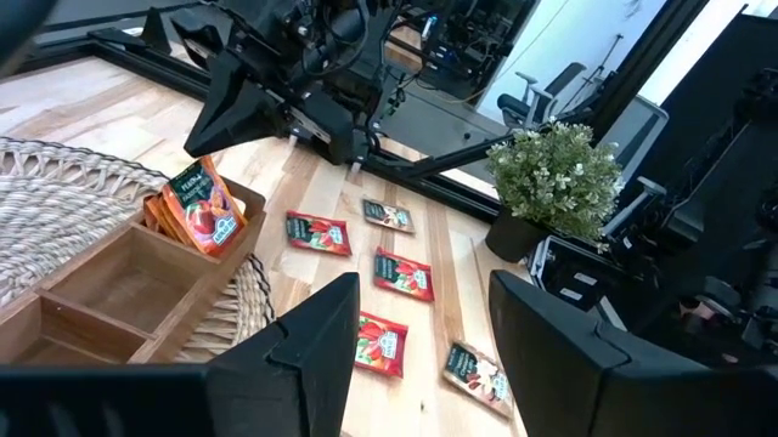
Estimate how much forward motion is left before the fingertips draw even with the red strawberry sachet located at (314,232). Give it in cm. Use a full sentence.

Projected onto the approach axis, the distance from the fingertips to the red strawberry sachet located at (314,232) comes to 33.6 cm.

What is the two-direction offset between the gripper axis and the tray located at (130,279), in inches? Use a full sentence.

To line the gripper up with the tray located at (130,279) in its own frame, it should move 8.3 in left and 3.4 in down.

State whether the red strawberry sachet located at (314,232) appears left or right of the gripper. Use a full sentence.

Measured against the claw, the red strawberry sachet located at (314,232) lies left.

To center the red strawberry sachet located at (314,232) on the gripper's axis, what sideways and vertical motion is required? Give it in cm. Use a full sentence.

The in-plane displacement from the gripper axis to the red strawberry sachet located at (314,232) amounts to 10.2 cm left and 11.4 cm down.

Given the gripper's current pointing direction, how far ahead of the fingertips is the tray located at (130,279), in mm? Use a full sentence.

Projected onto the approach axis, the distance from the fingertips to the tray located at (130,279) comes to 168 mm.

